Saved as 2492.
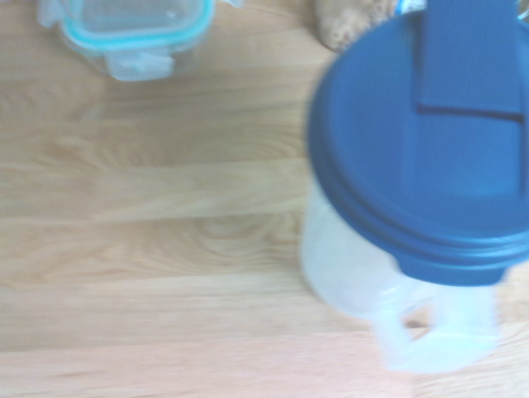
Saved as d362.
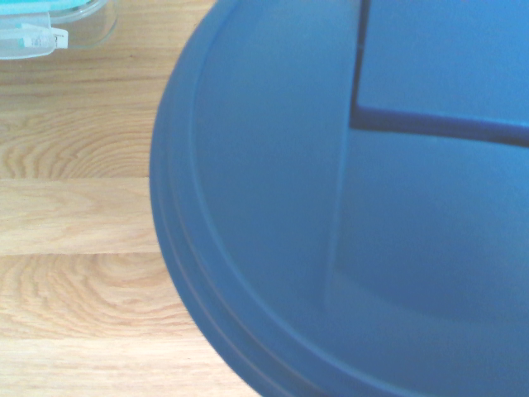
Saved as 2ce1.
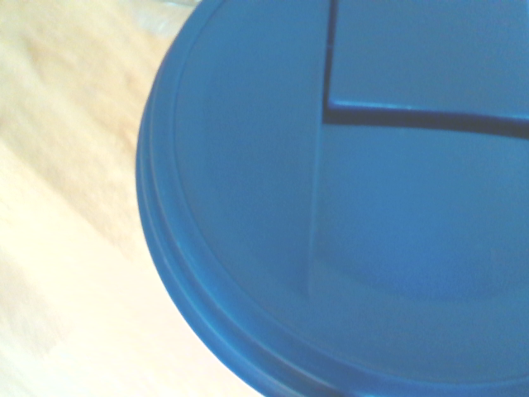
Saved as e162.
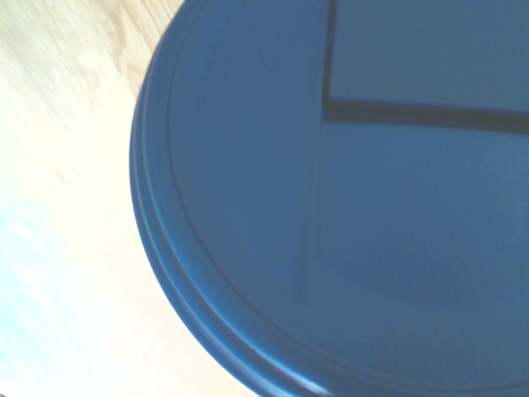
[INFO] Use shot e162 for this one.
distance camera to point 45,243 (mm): 395
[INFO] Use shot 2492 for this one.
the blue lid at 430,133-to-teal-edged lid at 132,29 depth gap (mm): 210
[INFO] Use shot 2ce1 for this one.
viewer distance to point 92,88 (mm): 368
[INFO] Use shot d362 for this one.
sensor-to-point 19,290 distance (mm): 303
